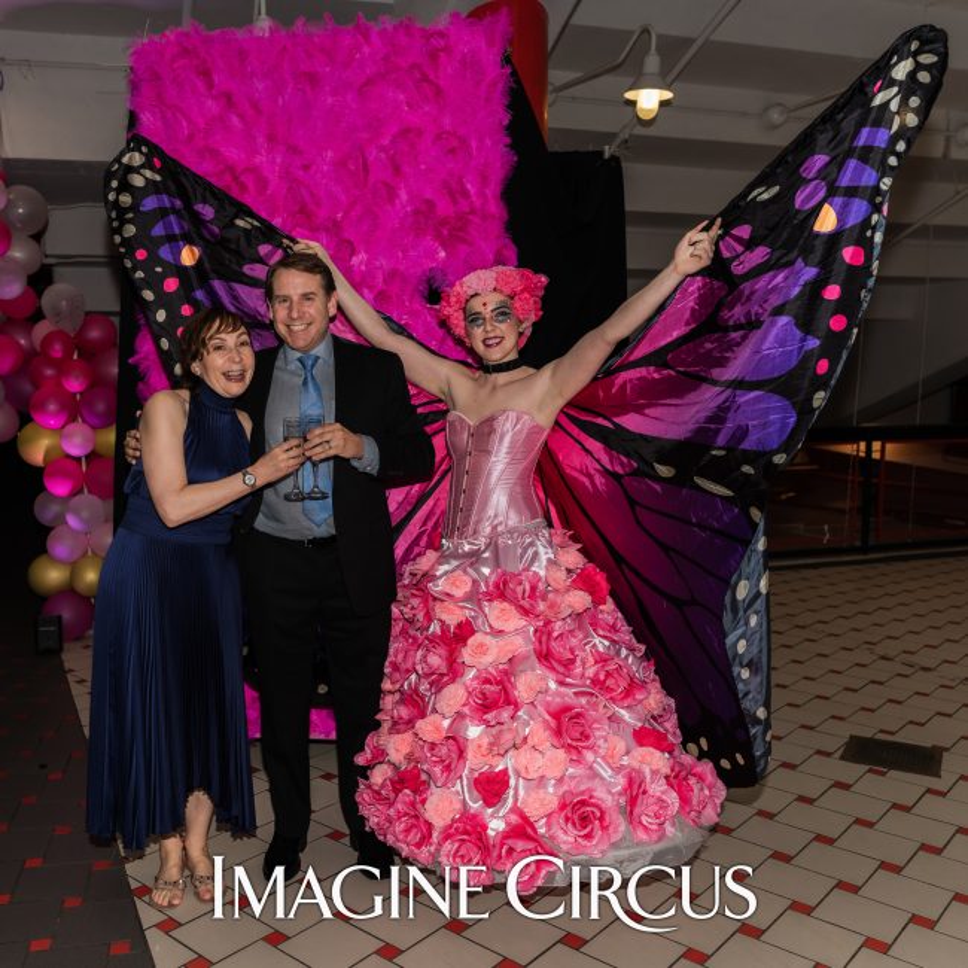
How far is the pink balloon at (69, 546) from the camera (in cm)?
494.5
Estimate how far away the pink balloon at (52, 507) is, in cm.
501.6
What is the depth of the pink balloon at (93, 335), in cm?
512.9
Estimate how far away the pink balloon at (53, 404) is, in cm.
484.8
